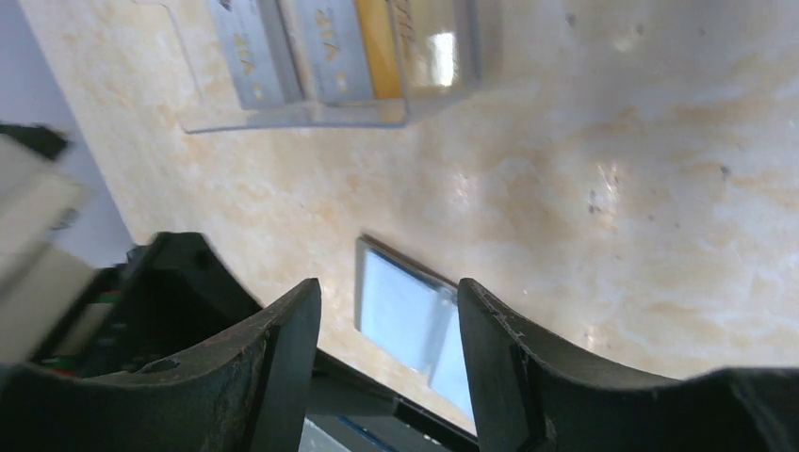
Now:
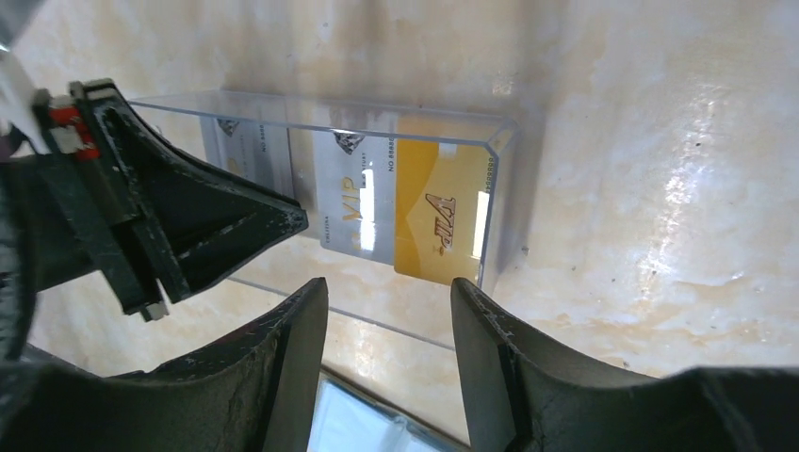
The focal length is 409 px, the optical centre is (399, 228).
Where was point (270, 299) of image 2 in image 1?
[315, 168]
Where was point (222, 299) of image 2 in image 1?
[276, 177]
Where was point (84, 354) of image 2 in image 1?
hidden
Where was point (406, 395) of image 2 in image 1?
[449, 258]
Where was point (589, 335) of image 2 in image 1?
[664, 133]
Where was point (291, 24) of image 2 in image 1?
out of view
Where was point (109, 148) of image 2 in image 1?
moved
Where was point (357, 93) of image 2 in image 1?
out of view
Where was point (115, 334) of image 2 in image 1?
[206, 235]
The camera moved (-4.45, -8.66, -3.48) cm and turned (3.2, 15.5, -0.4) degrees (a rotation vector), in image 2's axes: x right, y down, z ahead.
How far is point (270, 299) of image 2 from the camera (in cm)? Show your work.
Same point in image 1: (315, 168)
Lens distortion: small
Corrected for the turn = (315, 168) rotated by (-3.2, -15.5, 0.4) degrees = (191, 185)
Disparity in y = 185 - 299 = -114 px
Pixels from centre = 185 - 228 = -43 px
Depth = (focal length * move down - pixels from centre * move ahead) / disparity = (409 * (-8.66) - (-43) * (-3.48)) / (-114) = (-3541.94 - 149.64) / (-114) = -3691.58 / (-114) = 32.4 cm
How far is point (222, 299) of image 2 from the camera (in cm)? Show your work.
Same point in image 1: (276, 177)
Lens distortion: small
Corrected for the turn = (276, 177) rotated by (-3.2, -15.5, 0.4) degrees = (143, 194)
Disparity in y = 194 - 299 = -105 px
Pixels from centre = 194 - 228 = -34 px
Depth = (focal length * move down - pixels from centre * move ahead) / disparity = (409 * (-8.66) - (-34) * (-3.48)) / (-105) = (-3541.94 - 118.32) / (-105) = -3660.26 / (-105) = 34.9 cm
